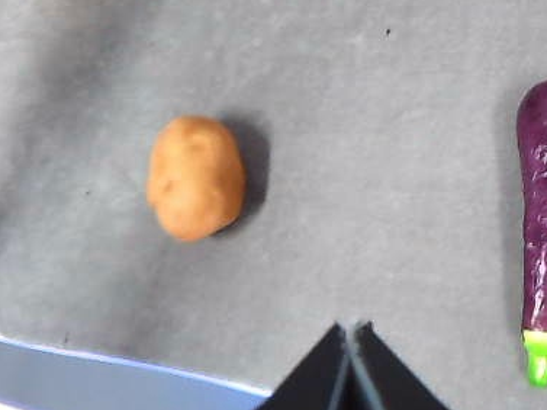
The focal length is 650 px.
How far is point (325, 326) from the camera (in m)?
0.417
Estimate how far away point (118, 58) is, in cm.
56.5
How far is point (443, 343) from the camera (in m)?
0.384
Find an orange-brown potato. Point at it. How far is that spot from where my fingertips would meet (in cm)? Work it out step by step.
Where the fingertips would meet: pixel (355, 339), depth ≈ 13.4 cm
Orange-brown potato: pixel (196, 179), depth ≈ 42.5 cm
Forward = object depth - fingertip depth = 42.5 - 13.4 = 29.1 cm
Right of the fingertips ≈ -10.3 cm
Down from the fingertips ≈ -4.8 cm
Straight-line distance = sqrt(forward^2 + right^2 + down^2) = sqrt(29.1^2 + (-10.3)^2 + (-4.8)^2) = 31.2 cm
